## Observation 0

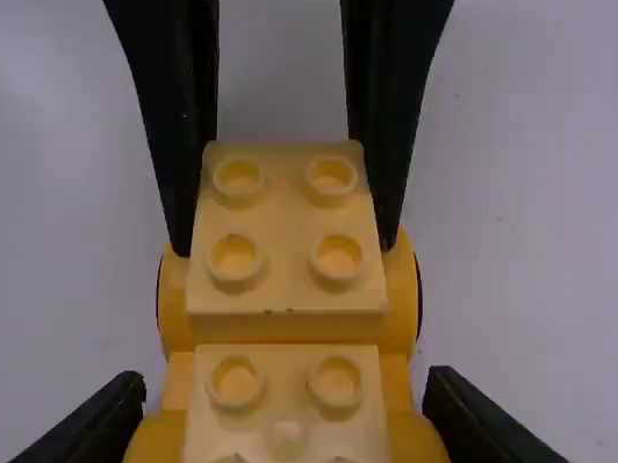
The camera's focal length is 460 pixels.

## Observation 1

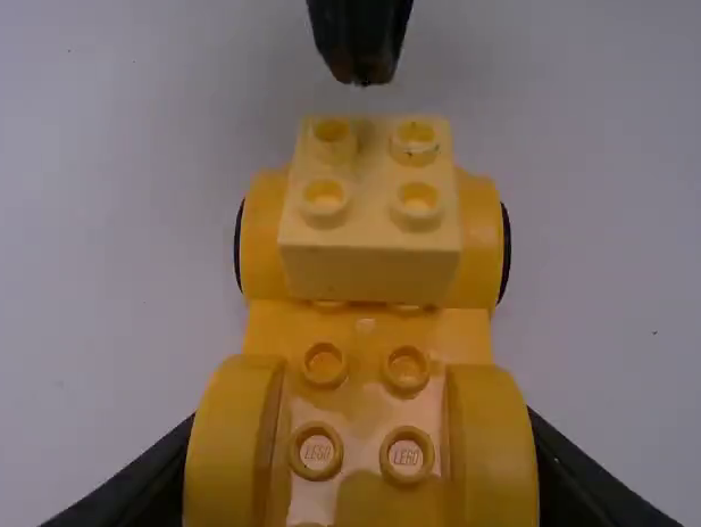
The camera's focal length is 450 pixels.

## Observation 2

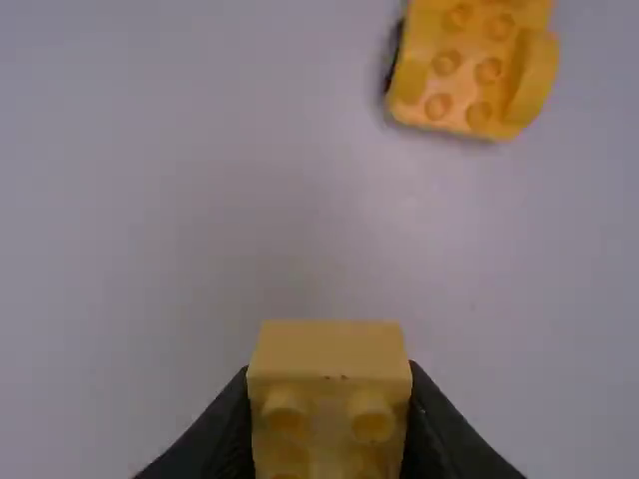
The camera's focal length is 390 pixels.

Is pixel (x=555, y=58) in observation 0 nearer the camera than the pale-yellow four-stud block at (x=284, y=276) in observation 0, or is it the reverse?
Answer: the pale-yellow four-stud block at (x=284, y=276) in observation 0
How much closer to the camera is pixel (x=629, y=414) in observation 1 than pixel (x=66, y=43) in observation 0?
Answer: 10.9 centimetres
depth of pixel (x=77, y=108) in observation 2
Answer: 16.8 centimetres
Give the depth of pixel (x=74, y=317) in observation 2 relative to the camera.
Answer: 18.3 centimetres
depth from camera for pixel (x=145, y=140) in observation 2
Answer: 17.0 centimetres
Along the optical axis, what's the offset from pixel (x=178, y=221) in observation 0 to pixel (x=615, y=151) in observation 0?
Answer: 8.5 centimetres
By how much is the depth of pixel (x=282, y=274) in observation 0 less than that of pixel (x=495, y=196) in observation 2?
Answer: 9.4 centimetres
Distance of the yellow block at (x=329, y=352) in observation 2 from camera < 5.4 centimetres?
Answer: no
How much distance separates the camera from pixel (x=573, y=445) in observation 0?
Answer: 11.0 centimetres
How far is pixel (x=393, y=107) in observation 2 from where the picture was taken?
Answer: 15.3 centimetres
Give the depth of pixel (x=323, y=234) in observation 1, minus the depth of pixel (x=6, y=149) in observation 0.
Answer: -8.3 centimetres
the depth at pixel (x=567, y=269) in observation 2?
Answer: 17.8 centimetres
